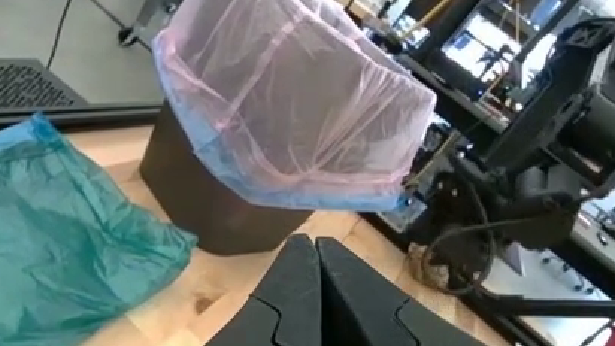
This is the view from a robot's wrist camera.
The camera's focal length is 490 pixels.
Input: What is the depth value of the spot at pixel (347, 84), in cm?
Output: Roughly 38.3 centimeters.
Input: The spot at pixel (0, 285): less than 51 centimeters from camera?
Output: Yes.
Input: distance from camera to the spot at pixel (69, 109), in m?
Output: Roughly 0.505 meters.
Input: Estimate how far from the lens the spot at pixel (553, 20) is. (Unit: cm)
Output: Roughly 111.0 centimeters.
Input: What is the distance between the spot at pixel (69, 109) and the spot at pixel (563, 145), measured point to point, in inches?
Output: Roughly 20.5 inches.
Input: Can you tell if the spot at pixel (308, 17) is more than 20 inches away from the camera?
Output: No.
